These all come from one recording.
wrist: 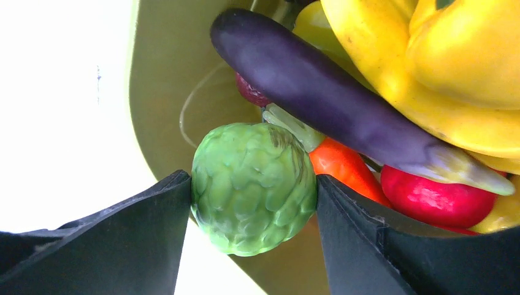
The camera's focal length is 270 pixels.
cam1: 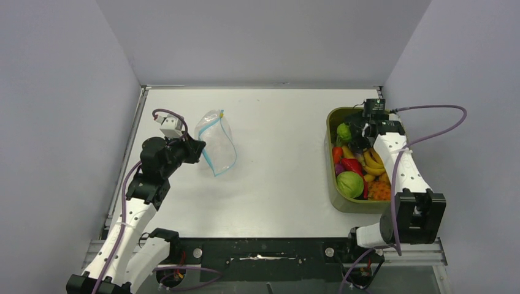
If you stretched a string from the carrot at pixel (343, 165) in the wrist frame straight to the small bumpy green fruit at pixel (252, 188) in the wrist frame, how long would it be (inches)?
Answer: 5 inches
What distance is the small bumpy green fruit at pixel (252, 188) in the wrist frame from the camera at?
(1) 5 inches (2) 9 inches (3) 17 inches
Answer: 1
